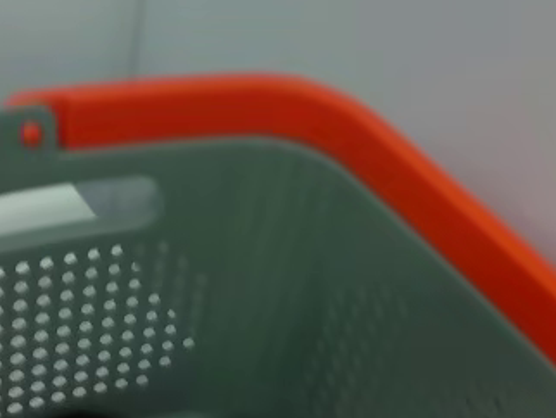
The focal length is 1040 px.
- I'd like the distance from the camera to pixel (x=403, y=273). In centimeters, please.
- 41.7 cm
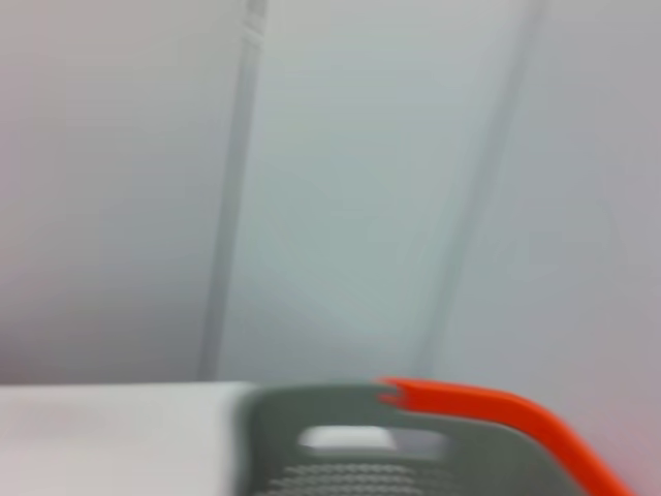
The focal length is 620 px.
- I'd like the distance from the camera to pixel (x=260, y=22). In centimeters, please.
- 62.6 cm
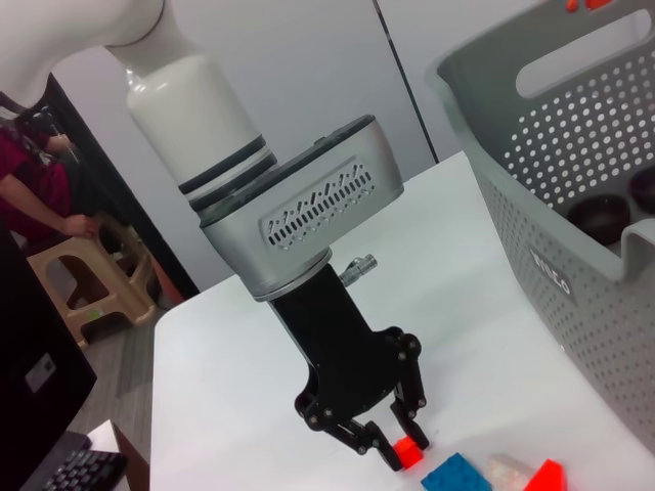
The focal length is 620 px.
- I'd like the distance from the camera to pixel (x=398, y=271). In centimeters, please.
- 61.7 cm
